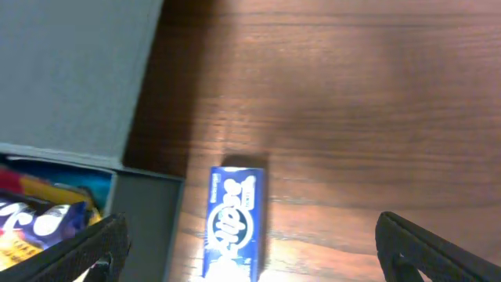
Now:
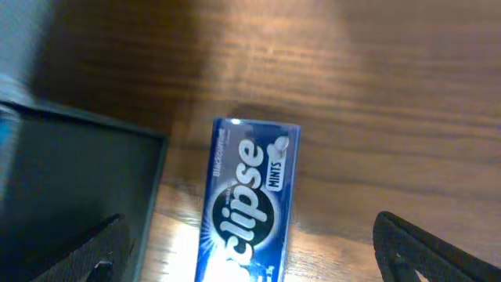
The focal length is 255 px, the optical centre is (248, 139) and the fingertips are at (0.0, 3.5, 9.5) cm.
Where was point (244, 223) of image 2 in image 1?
[231, 231]
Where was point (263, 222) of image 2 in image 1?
[243, 230]
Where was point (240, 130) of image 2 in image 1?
[226, 173]
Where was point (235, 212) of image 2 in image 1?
[224, 224]
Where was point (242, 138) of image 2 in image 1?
[227, 178]
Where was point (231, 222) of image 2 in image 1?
[222, 231]
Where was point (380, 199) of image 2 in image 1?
[327, 214]
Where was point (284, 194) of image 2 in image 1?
[254, 211]
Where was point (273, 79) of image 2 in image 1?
[249, 138]
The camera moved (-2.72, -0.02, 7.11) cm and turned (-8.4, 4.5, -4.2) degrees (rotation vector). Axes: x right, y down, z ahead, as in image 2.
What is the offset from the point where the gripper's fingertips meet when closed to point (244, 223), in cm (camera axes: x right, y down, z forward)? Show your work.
In image 1: (231, 231)
Lens distortion: small
With the camera's turn undone = (231, 231) rotated by (8.4, -4.5, 4.2) degrees = (207, 189)
Disparity in x = 207 - 244 = -37 px
Pixels from centre = 207 - 248 = -41 px
Depth = (focal length × move right - pixels from centre × move ahead) / disparity = (255 × (-2.72) - (-41) × 7.11) / (-37) = (-693.6 - (-291.51)) / (-37) = -402.09 / (-37) = 10.9 cm
Right of the camera = (x - centre x) × depth / focal length = (244 - 248) × 10.9 / 255 = -0.2 cm
Down from the camera = (y - centre y) × depth / focal length = (223 - 139) × 10.9 / 255 = 3.6 cm
Offset = (right, down, depth) - fingertips = (-0.2, 3.6, 10.9) - (0.0, 3.5, 9.5) = (-0.2, 0.1, 1.4) cm
Between the fingers? maybe
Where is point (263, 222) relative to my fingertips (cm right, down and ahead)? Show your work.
In image 1: (243, 230)
Lens distortion: small
With the camera's turn undone = (243, 230) rotated by (8.4, -4.5, 4.2) degrees = (218, 189)
Disparity in x = 218 - 263 = -45 px
Pixels from centre = 218 - 248 = -30 px
Depth = (focal length × move right - pixels from centre × move ahead) / disparity = (255 × (-2.72) - (-30) × 7.11) / (-45) = (-693.6 - (-213.3)) / (-45) = -480.3 / (-45) = 10.7 cm
Right of the camera = (x - centre x) × depth / focal length = (263 - 248) × 10.7 / 255 = 0.6 cm
Down from the camera = (y - centre y) × depth / focal length = (222 - 139) × 10.7 / 255 = 3.5 cm
Offset = (right, down, depth) - fingertips = (0.6, 3.5, 10.7) - (0.0, 3.5, 9.5) = (0.6, 0.0, 1.2) cm
Between the fingers? maybe
